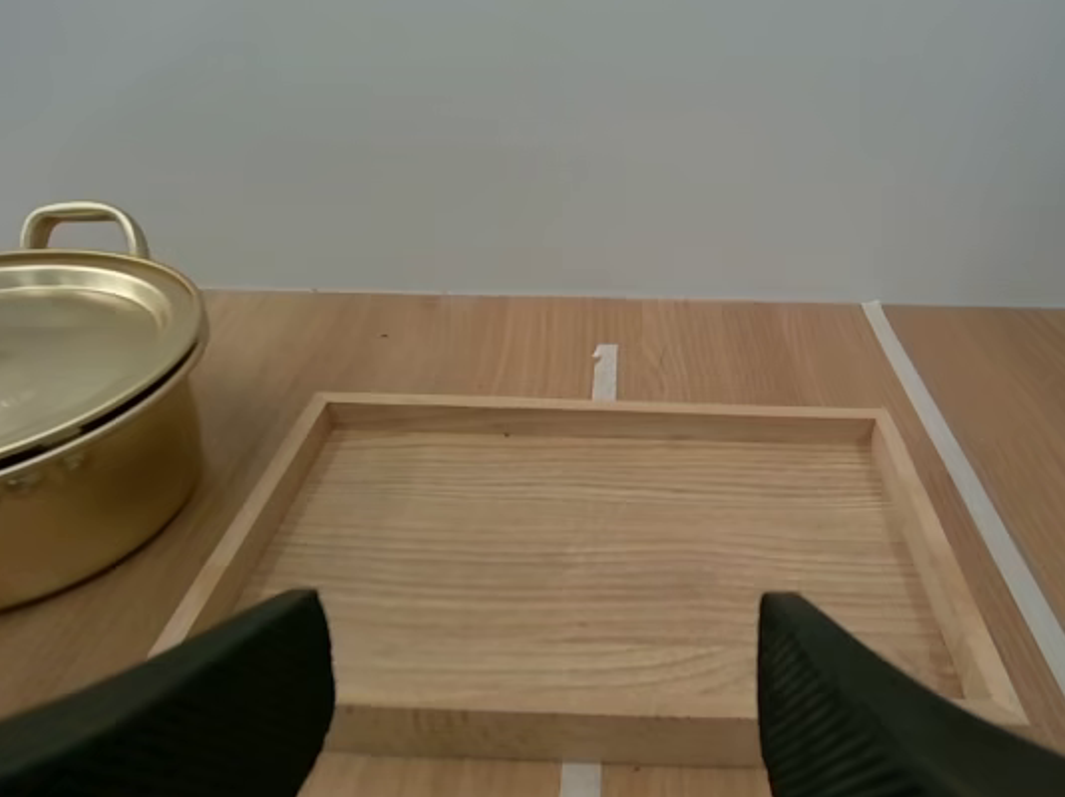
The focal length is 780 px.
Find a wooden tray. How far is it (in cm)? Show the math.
Pixel: (539, 574)
Edges: (204, 569), (970, 593)
Apparent size = sqrt((970 - 204)^2 + (593 - 569)^2) = 766 px
Real size: about 25.9 cm
Depth = focal length * real size / apparent size = 780 * 25.9 / 766 = 26.4 cm
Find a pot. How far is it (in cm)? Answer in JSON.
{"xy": [96, 335], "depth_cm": 29.6}
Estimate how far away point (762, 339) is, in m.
0.444
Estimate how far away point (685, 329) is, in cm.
45.2
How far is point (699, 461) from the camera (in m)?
0.337
